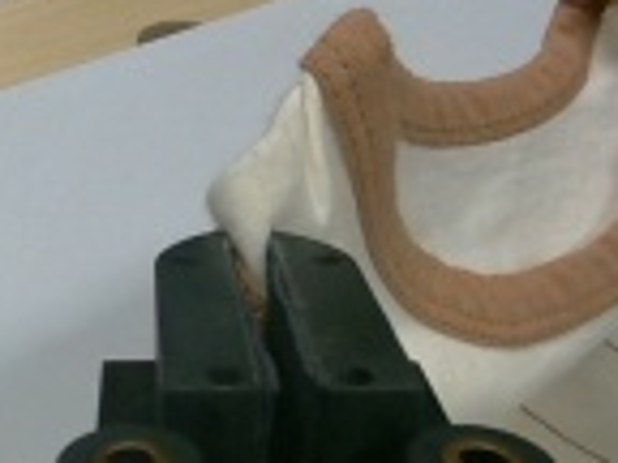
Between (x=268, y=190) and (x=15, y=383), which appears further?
(x=15, y=383)

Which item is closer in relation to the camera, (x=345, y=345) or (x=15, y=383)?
(x=345, y=345)

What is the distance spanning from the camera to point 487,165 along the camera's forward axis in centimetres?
18.4

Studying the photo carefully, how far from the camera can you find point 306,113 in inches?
5.23

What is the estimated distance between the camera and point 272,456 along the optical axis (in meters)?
0.09

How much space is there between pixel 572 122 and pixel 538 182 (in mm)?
19

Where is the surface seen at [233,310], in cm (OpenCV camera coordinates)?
(-0.8, 0.8, 9.2)

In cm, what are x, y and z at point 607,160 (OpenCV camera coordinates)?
(6.0, -1.4, 20.3)

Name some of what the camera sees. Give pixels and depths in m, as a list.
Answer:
- cloth (525, 195): 0.189 m

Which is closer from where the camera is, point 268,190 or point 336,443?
point 336,443

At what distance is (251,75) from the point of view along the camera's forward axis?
40.8 cm

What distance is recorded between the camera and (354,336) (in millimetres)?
86

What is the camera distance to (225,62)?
413mm

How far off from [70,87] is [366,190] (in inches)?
10.04

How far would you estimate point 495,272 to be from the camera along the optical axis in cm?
17.8

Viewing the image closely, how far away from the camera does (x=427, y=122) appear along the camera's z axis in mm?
172

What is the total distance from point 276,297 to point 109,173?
25.1 centimetres
